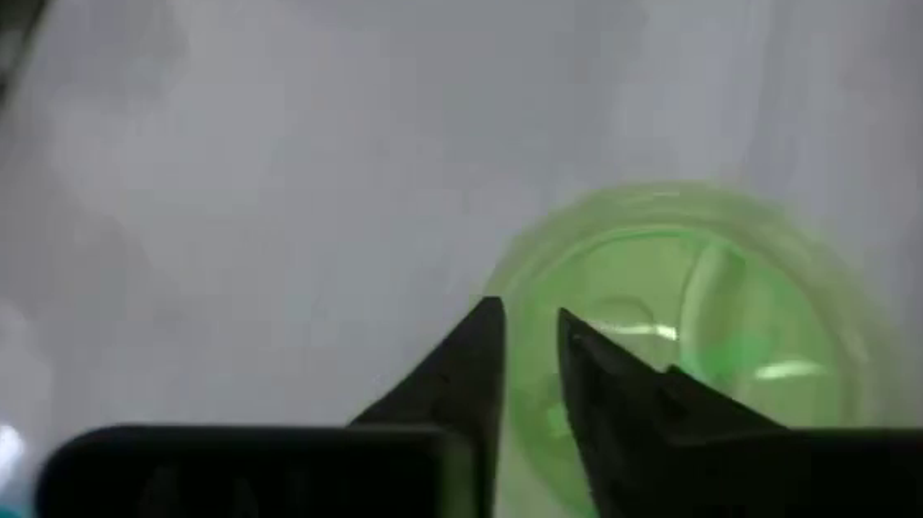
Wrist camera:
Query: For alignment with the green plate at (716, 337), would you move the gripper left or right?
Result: right
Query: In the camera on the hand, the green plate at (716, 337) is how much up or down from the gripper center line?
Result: down by 6.1 cm
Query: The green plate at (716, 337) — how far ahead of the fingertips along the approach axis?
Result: 8.6 cm
